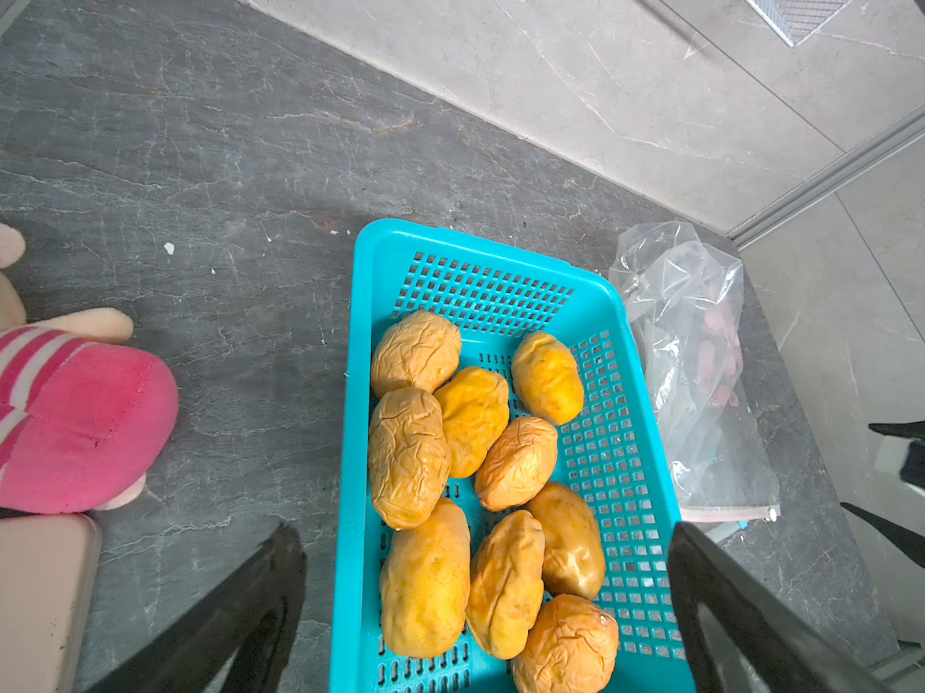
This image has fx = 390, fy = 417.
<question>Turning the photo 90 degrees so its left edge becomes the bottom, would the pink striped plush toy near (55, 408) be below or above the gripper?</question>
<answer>below</answer>
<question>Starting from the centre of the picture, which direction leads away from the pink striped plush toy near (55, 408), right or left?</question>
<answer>right</answer>
